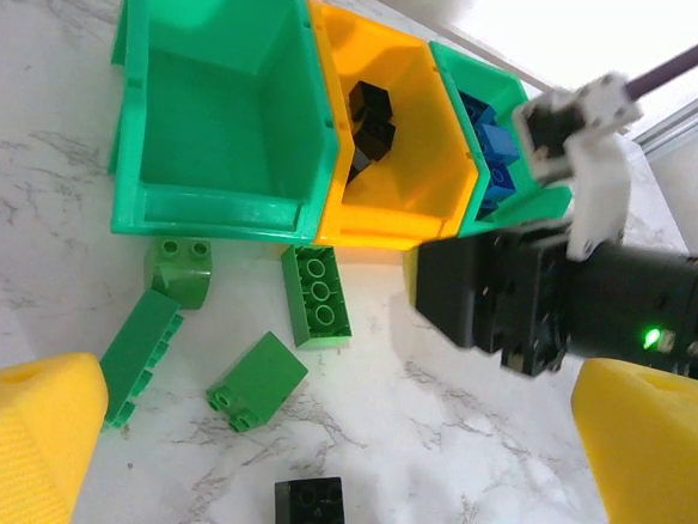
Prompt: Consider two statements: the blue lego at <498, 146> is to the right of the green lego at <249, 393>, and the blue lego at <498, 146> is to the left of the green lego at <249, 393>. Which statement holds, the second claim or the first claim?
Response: The first claim.

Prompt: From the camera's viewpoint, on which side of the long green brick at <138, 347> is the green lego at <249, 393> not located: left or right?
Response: Left.

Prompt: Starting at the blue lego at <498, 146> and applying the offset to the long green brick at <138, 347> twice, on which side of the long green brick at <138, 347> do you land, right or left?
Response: Left.

